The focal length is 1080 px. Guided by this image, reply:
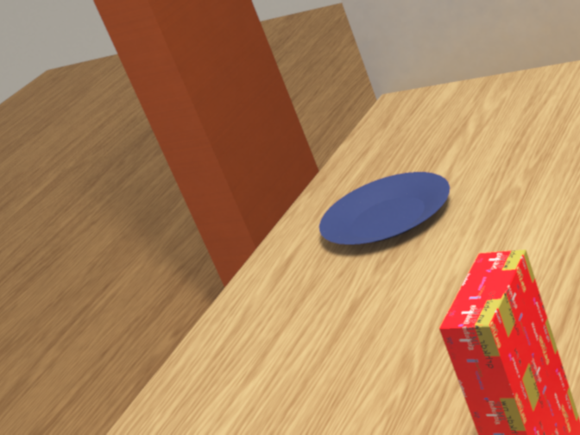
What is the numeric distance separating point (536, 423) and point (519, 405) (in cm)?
3.4

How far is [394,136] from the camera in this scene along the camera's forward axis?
5.005ft

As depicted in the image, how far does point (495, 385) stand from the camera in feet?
2.438

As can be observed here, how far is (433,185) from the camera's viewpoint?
1310 millimetres

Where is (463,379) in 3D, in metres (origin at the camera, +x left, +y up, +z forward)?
(-0.120, -0.112, 0.753)

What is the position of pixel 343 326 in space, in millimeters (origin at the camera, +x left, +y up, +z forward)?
(-55, -114, 1127)

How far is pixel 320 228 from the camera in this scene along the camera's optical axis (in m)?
1.308

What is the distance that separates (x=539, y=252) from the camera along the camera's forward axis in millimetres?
1114

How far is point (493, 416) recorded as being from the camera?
0.760 metres

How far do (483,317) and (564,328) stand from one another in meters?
0.284

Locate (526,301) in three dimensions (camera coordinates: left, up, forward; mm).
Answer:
(-170, -60, 778)

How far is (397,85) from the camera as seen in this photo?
5.495 ft

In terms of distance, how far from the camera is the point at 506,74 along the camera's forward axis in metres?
1.578

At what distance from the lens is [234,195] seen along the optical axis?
9.343 feet

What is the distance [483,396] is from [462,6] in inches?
36.14
